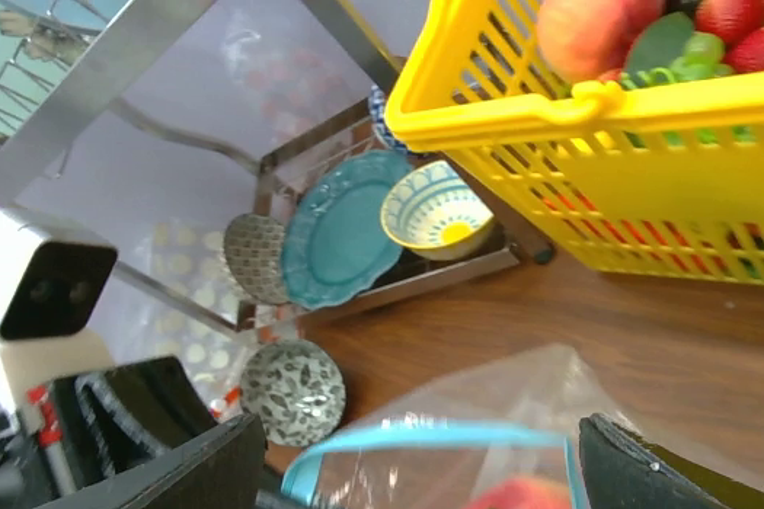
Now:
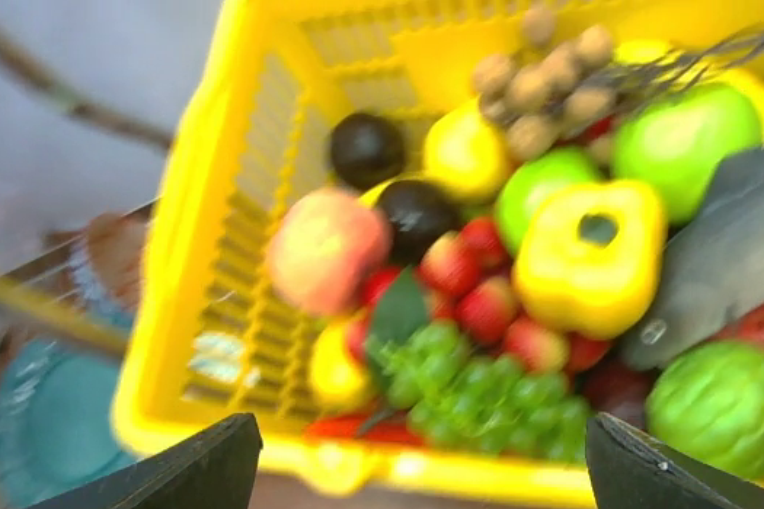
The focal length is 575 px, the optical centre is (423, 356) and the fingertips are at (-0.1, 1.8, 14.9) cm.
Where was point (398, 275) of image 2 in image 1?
[667, 17]
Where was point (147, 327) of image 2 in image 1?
[423, 42]
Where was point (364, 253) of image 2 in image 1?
out of view
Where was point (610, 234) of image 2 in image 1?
out of view
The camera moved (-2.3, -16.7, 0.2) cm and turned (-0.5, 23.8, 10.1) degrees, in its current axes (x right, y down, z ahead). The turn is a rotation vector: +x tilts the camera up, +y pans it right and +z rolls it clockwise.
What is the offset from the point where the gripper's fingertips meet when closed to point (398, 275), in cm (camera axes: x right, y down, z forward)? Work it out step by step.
Match in image 1: (667, 17)
Lens distortion: small
Corrected for the turn = (667, 17) rotated by (0.5, -23.8, -10.1) degrees = (358, 16)
Disparity in y = 16 − 275 = -259 px
Pixels from centre = 16 − 356 = -340 px
Depth = (focal length × move down − pixels from centre × move ahead) ÷ disparity = (575 × (-16.7) − (-340) × 0.2) ÷ (-259) = (-9602.5 − (-68)) ÷ (-259) = -9534.5 ÷ (-259) = 36.8 cm
Right of the camera = (x − centre x) × depth ÷ focal length = (398 − 423) × 36.8 ÷ 575 = -1.6 cm
Down from the camera = (y − centre y) × depth ÷ focal length = (275 − 356) × 36.8 ÷ 575 = -5.2 cm
Offset = (right, down, depth) − fingertips = (-1.6, -5.2, 36.8) − (-0.1, 1.8, 14.9) = (-1.5, -7.0, 21.9) cm
Would the fingertips close on that exact spot? no
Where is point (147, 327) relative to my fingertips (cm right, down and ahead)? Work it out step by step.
Match in image 1: (423, 42)
Lens distortion: small
Corrected for the turn = (423, 42) rotated by (0.5, -23.8, -10.1) degrees = (104, 27)
Disparity in y = 27 − 327 = -300 px
Pixels from centre = 27 − 356 = -329 px
Depth = (focal length × move down − pixels from centre × move ahead) ÷ disparity = (575 × (-16.7) − (-329) × 0.2) ÷ (-300) = (-9602.5 − (-65.8)) ÷ (-300) = -9536.7 ÷ (-300) = 31.8 cm
Right of the camera = (x − centre x) × depth ÷ focal length = (147 − 423) × 31.8 ÷ 575 = -15.3 cm
Down from the camera = (y − centre y) × depth ÷ focal length = (327 − 356) × 31.8 ÷ 575 = -1.6 cm
Offset = (right, down, depth) − fingertips = (-15.3, -1.6, 31.8) − (-0.1, 1.8, 14.9) = (-15.2, -3.4, 16.9) cm
Would the fingertips close on that exact spot? no
